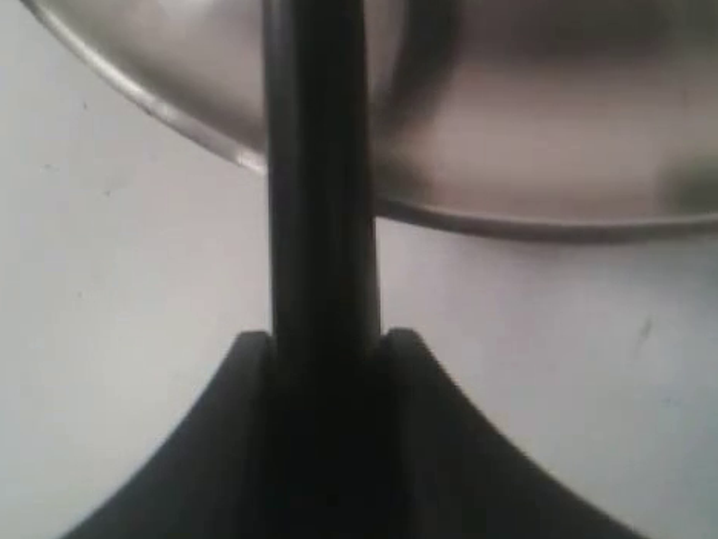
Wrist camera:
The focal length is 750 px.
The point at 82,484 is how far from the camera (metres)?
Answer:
approximately 0.182 m
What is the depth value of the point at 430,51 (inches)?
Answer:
approximately 4.9 in
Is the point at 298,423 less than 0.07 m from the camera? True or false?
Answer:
false
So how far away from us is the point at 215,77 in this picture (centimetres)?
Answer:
approximately 13.7 cm
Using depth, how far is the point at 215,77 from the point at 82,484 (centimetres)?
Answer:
approximately 10.5 cm
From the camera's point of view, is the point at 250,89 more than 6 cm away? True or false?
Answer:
true
